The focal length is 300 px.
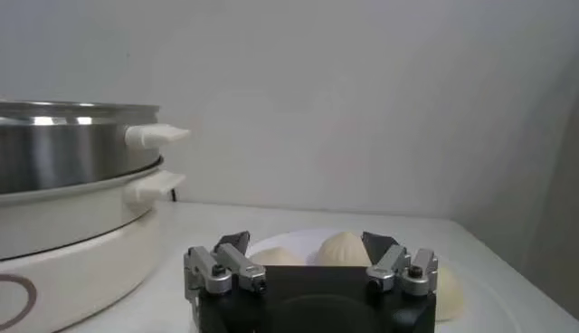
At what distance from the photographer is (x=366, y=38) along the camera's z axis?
0.576 metres

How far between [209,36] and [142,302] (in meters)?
0.513

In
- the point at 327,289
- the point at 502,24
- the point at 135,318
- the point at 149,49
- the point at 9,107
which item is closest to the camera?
the point at 327,289

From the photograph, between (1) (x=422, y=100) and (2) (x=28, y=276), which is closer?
(2) (x=28, y=276)

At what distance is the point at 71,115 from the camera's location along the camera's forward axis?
26.1cm

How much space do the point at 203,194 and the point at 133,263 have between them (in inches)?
13.59

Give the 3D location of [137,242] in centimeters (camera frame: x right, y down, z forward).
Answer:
(-18.1, 8.7, 34.5)

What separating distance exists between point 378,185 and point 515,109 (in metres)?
0.302

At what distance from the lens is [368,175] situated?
63.1 centimetres

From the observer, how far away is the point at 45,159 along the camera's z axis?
25.0cm

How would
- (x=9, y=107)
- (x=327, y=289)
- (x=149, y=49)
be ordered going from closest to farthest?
(x=327, y=289)
(x=9, y=107)
(x=149, y=49)

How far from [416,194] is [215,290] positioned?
0.576 m

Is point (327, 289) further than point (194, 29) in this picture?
No

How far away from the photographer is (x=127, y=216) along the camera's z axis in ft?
1.072

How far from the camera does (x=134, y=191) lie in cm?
31.7

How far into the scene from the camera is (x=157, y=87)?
2.127ft

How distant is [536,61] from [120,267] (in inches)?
29.78

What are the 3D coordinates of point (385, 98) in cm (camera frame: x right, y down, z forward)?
(18.7, -14.0, 59.5)

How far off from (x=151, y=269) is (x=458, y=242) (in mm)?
501

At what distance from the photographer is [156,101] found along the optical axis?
2.150 ft

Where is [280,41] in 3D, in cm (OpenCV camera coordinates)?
(-2.6, -25.8, 60.2)

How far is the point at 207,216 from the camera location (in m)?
0.606

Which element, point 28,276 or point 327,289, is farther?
point 28,276
